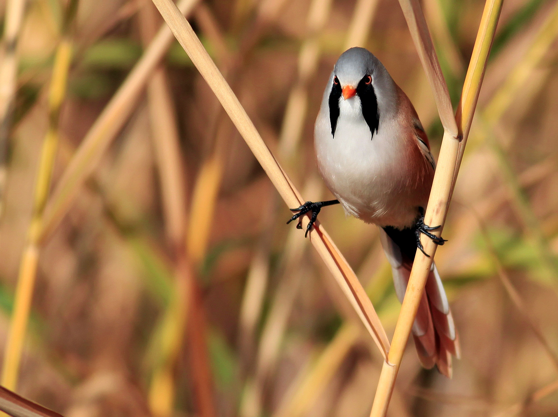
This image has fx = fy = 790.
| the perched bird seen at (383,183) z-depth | 0.300 m |
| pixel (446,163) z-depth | 0.233 m |
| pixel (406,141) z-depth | 0.302 m |
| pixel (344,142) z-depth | 0.294 m |
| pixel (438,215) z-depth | 0.239 m |
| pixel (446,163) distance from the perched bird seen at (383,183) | 0.067 m |
